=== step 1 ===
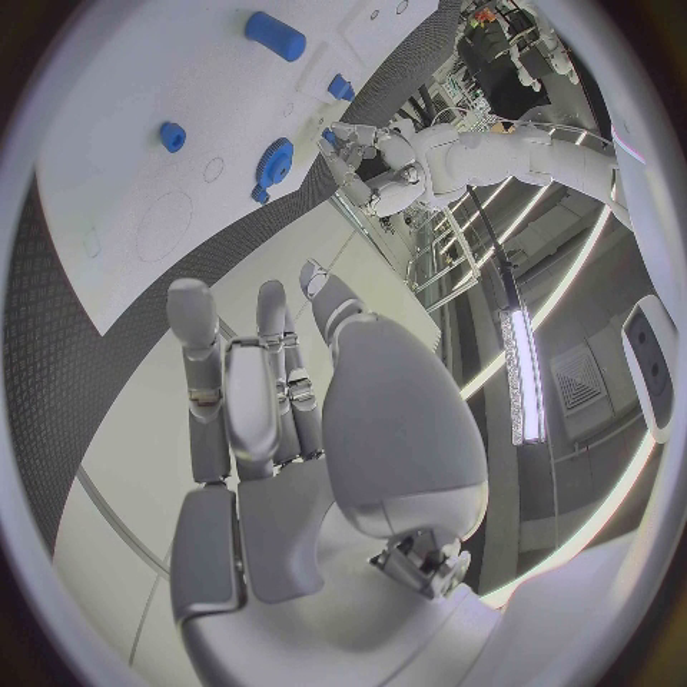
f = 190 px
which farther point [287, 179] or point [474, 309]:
point [474, 309]
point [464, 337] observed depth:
7.5 feet
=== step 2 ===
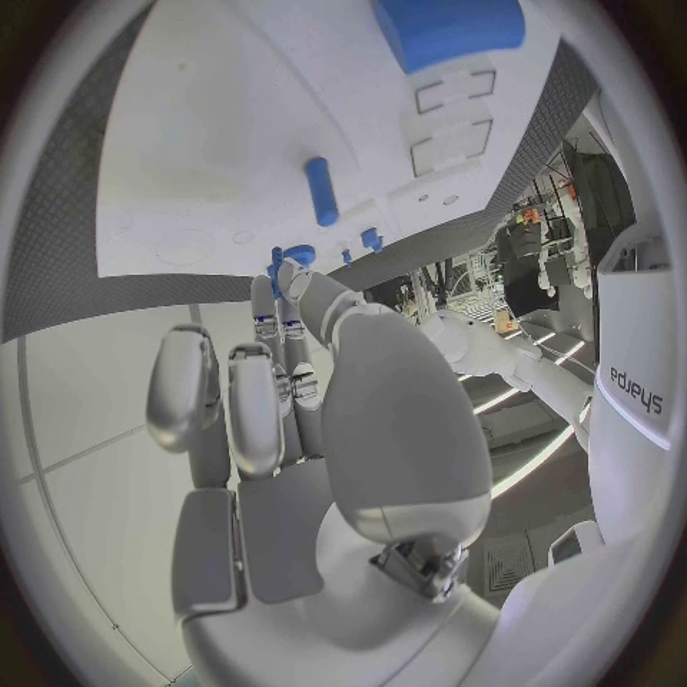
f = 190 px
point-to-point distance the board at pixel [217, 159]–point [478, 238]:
2.0 feet
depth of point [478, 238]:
1.4 feet
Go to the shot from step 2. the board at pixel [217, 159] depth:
0.3 feet
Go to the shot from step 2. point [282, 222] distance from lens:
0.6 feet
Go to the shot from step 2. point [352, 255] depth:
1.2 feet
